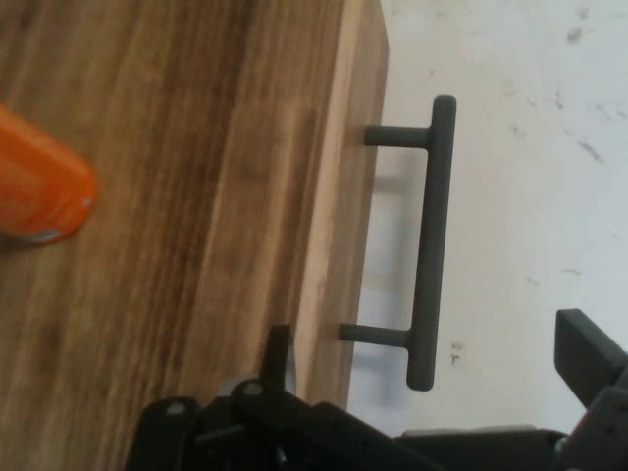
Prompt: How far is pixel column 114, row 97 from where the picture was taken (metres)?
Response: That's 0.348 m.

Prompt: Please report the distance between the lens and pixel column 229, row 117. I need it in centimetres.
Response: It's 32.6 cm away.

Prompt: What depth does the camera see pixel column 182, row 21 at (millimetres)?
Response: Looks like 355 mm.

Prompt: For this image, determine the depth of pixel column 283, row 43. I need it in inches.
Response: 13.1 in, roughly.

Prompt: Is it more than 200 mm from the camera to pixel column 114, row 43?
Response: Yes

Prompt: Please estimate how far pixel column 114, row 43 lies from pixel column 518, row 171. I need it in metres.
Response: Somewhere around 0.280 m.

